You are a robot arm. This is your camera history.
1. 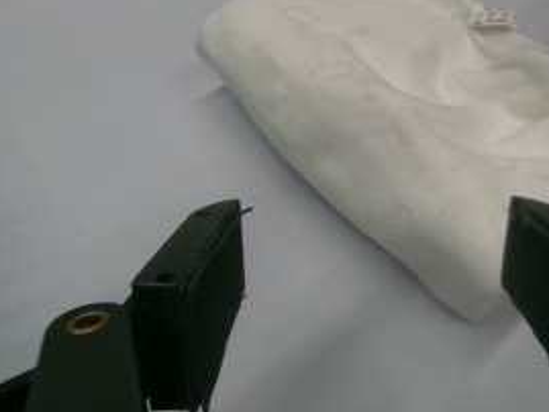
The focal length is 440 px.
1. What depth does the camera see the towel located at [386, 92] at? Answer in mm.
It's 162 millimeters away.
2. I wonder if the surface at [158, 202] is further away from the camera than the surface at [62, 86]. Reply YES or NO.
NO
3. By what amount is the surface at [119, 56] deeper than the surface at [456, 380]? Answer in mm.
Roughly 124 millimeters farther from the camera.
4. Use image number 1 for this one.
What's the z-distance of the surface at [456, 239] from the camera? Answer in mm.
The surface at [456, 239] sits about 132 millimeters away.
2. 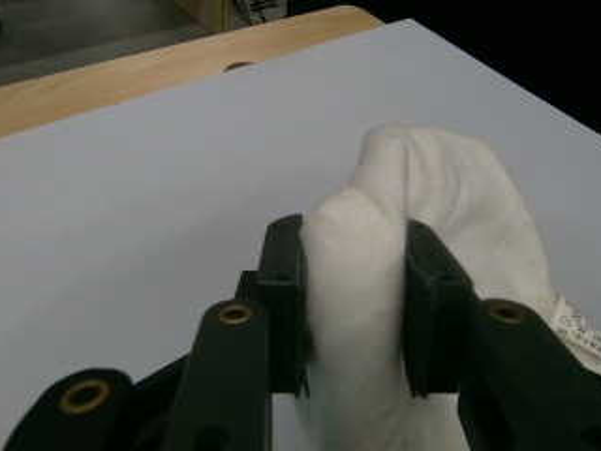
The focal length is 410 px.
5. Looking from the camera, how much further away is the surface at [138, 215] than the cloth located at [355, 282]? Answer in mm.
I'd say 191 millimeters.
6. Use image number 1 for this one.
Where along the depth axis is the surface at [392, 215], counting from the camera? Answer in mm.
I'd say 150 millimeters.
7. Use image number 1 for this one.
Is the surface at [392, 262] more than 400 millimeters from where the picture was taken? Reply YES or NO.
NO
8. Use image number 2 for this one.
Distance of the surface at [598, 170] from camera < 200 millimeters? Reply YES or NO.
NO
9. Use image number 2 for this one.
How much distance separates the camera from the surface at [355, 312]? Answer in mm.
About 84 millimeters.
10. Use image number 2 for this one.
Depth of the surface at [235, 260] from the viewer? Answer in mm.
It's about 265 millimeters away.
